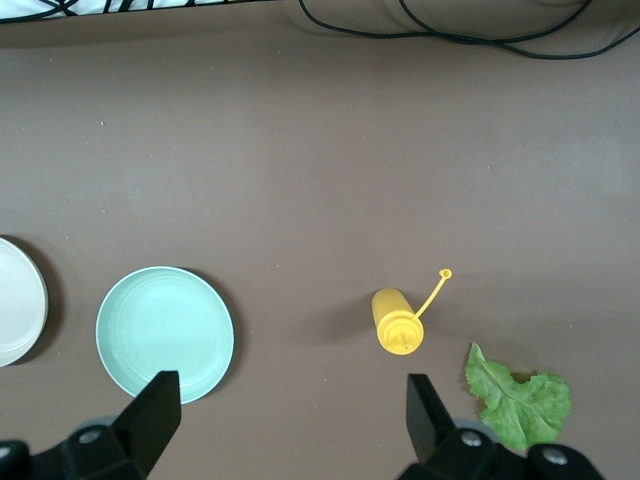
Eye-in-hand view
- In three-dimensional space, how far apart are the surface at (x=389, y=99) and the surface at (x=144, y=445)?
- The distance from the surface at (x=389, y=99) to the surface at (x=144, y=445) is 50.0 cm.
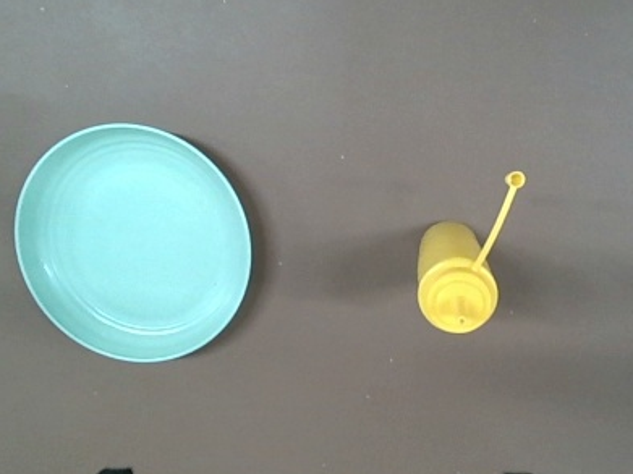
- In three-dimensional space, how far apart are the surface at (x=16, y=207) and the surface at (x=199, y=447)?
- The distance from the surface at (x=16, y=207) to the surface at (x=199, y=447) is 26.5 cm.
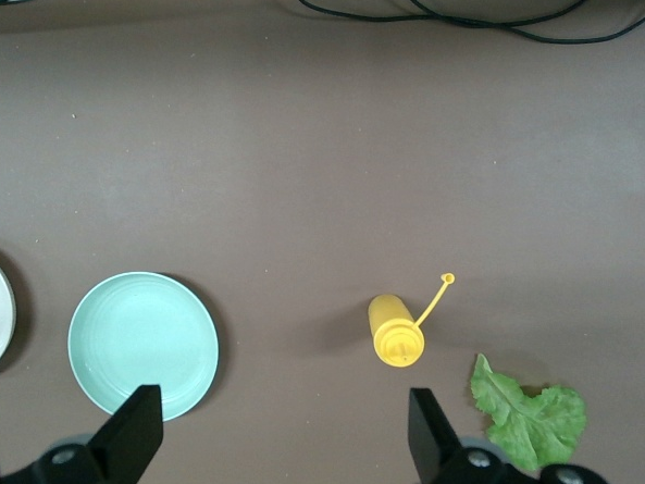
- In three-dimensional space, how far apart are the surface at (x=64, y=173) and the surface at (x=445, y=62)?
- The distance from the surface at (x=64, y=173) to the surface at (x=445, y=62) is 51.1 cm.
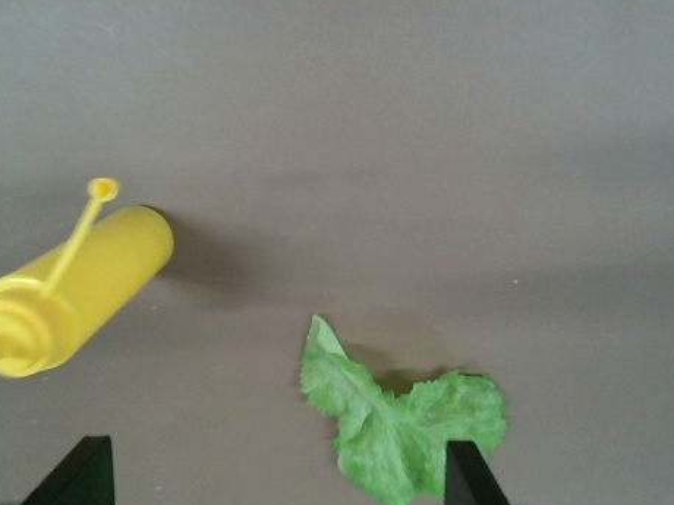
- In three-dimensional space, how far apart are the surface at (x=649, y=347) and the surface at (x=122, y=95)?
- The distance from the surface at (x=649, y=347) to the surface at (x=122, y=95) is 38.4 cm.
